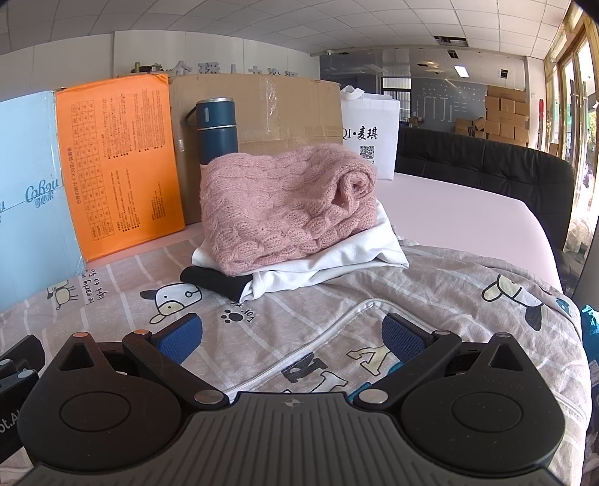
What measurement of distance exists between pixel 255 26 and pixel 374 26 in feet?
6.187

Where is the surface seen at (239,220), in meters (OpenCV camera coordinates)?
(-0.050, -0.029, 0.271)

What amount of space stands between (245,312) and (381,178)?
707 millimetres

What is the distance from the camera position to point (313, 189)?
304 mm

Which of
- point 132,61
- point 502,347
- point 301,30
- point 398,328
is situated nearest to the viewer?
point 502,347

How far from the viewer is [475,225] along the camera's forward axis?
45.9cm

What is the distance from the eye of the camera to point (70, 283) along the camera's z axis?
11.41 inches

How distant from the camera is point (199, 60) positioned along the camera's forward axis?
347.9 centimetres

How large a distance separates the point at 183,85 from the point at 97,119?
16.2 centimetres

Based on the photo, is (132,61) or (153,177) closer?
(153,177)

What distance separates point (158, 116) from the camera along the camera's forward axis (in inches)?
15.17

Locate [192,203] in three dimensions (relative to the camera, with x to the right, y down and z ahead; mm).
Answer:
(-178, -82, 484)

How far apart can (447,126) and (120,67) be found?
6488 mm

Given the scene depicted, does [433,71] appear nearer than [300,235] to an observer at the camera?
No

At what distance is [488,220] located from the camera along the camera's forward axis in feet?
1.596

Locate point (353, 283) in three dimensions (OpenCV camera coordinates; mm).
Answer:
(63, 34, 275)

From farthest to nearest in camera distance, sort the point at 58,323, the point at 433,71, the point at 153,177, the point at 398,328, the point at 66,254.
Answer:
the point at 433,71, the point at 153,177, the point at 66,254, the point at 58,323, the point at 398,328

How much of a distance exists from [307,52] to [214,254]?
6293mm

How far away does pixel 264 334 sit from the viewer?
9.04 inches

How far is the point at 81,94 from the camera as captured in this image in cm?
28.5

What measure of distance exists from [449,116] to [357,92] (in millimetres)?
6226

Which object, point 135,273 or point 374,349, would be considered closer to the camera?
point 374,349

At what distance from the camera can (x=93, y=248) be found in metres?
0.376
